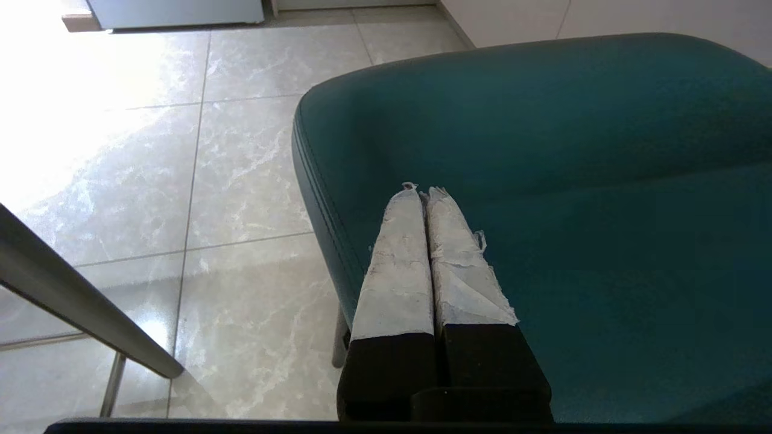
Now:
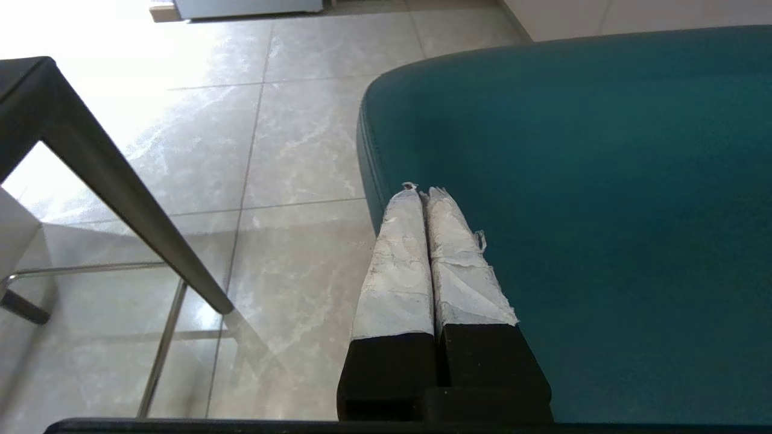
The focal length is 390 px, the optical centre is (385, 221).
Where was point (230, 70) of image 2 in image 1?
[163, 88]
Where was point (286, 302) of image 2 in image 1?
[245, 357]
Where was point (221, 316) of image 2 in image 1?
[168, 381]
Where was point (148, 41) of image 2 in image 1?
[61, 54]
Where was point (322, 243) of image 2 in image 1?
[281, 284]
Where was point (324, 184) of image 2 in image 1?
[278, 216]
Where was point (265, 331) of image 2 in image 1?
[222, 394]
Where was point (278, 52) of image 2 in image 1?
[217, 67]
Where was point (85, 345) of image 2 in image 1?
out of view
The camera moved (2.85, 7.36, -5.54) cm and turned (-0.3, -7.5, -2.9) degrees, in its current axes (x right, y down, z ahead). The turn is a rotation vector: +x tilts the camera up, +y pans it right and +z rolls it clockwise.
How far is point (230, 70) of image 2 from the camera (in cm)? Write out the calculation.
Same point in image 1: (163, 88)
Lens distortion: small
With the camera's turn undone = (163, 88) rotated by (0.3, 7.5, 2.9) degrees = (232, 85)
Disparity in y = 85 − 70 = 15 px
Pixels from centre = 85 − 221 = -136 px
Depth = (focal length × move down − pixels from centre × move ahead) ÷ disparity = (390 × 7.36 − (-136) × (-5.54)) ÷ 15 = (2870.4 − 753.44) ÷ 15 = 2116.96 ÷ 15 = 141.1 cm
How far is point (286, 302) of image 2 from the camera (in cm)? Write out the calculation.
Same point in image 1: (245, 357)
Lens distortion: small
With the camera's turn undone = (245, 357) rotated by (0.3, 7.5, 2.9) degrees = (294, 344)
Disparity in y = 344 − 302 = 42 px
Pixels from centre = 344 − 221 = 123 px
Depth = (focal length × move down − pixels from centre × move ahead) ÷ disparity = (390 × 7.36 − 123 × (-5.54)) ÷ 42 = (2870.4 − (-681.42)) ÷ 42 = 3551.82 ÷ 42 = 84.6 cm
